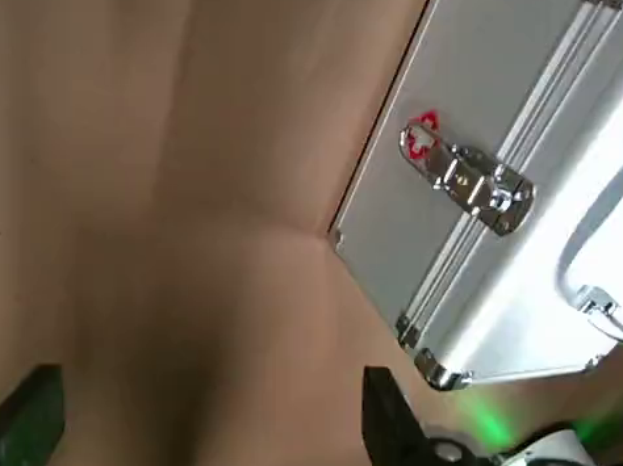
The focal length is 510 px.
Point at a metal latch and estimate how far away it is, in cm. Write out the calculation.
Position in the image: (481, 184)
Opposite edges: (449, 194), (480, 150)
Size in pixels = sqrt((480 - 449)^2 + (194 - 150)^2) = 54 px
Real size: about 2.9 cm
Distance from the camera = focal length * real size / size in pixels = 510 * 2.9 / 54 = 27.4 cm
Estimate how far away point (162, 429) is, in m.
0.509
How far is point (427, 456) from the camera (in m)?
0.095
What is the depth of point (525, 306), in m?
0.285
